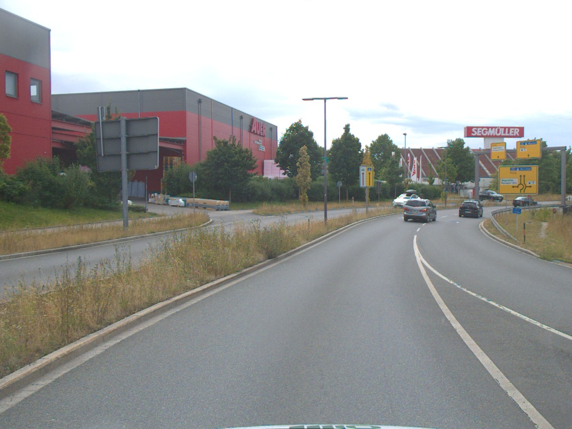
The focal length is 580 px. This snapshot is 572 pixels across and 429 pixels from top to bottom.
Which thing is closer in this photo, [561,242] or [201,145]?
[561,242]

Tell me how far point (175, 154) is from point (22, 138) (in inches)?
981

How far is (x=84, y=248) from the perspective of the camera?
1932cm

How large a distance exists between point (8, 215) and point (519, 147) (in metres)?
59.0

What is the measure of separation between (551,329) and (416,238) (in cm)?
2023

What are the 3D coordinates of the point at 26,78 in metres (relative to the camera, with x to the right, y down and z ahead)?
(-16.97, -8.47, 38.35)

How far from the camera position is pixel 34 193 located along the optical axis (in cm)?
3284

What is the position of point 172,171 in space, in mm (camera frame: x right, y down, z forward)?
(-11582, -4193, 59372)

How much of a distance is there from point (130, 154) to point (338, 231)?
10.5 m

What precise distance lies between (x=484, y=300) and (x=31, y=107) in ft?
118

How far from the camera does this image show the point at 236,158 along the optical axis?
54.1m

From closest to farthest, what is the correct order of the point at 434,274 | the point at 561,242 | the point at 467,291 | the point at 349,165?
the point at 467,291 < the point at 434,274 < the point at 561,242 < the point at 349,165

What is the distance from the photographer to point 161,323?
7.88m

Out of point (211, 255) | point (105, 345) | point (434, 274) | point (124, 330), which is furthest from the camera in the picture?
point (434, 274)

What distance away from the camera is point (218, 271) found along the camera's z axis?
12556 millimetres

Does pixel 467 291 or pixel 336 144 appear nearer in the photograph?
pixel 467 291

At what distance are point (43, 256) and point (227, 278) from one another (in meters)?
7.77

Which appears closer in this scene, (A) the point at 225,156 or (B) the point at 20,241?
(B) the point at 20,241

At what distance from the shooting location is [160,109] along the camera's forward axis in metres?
62.5

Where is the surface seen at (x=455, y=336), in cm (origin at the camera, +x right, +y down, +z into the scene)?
(216, 148, 728)

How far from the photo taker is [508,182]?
137 ft

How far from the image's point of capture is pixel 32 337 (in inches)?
276

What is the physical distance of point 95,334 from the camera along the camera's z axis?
697 centimetres
